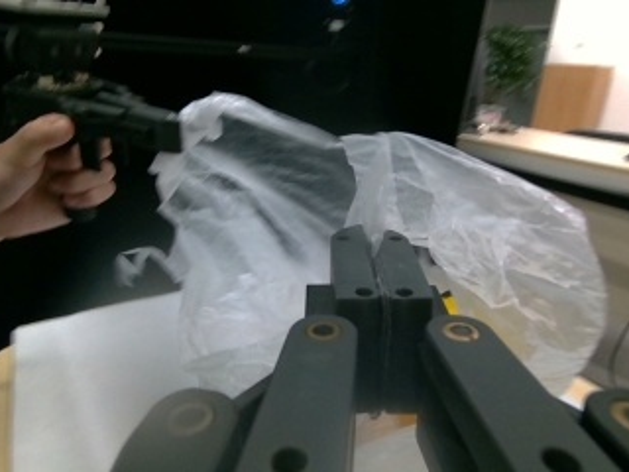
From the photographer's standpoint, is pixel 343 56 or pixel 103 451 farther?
pixel 343 56

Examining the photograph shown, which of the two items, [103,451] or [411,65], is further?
[411,65]

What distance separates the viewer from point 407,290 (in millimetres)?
84

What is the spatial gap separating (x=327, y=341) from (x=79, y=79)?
13.10 inches

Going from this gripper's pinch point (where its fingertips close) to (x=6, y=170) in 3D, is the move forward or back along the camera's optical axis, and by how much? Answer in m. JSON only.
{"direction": "forward", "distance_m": 0.188}

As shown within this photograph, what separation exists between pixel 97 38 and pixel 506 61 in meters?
5.054

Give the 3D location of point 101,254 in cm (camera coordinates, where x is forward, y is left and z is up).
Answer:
(129.6, 64.0, -5.6)

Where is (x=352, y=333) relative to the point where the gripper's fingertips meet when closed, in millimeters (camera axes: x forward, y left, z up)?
(-40, 6, -8)

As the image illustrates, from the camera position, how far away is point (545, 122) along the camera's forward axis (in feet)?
13.832

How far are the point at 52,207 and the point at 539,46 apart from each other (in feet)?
16.319

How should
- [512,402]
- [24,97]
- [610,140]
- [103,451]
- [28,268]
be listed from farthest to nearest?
[610,140] → [28,268] → [103,451] → [24,97] → [512,402]

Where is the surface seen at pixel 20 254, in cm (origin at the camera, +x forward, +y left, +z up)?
(118.1, 80.2, -5.1)

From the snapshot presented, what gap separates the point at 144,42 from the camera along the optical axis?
1.226 metres

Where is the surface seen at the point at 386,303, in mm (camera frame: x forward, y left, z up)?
(83, -14, -13)

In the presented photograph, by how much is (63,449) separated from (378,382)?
42.2cm

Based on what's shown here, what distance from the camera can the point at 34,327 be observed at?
0.559m

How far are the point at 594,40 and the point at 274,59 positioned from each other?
12.003 feet

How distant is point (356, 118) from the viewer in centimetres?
165.6

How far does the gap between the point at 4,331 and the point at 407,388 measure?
1.476 meters

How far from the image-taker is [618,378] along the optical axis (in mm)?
1435

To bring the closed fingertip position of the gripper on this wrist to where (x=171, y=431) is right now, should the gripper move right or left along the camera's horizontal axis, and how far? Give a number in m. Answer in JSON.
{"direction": "left", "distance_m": 0.030}

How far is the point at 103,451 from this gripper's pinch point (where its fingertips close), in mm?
388

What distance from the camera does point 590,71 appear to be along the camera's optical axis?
3790 millimetres

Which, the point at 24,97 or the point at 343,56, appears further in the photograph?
the point at 343,56

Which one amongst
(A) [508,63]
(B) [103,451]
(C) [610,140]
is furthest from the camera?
(A) [508,63]

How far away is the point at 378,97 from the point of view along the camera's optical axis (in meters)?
1.603

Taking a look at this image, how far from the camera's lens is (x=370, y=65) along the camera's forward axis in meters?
1.558
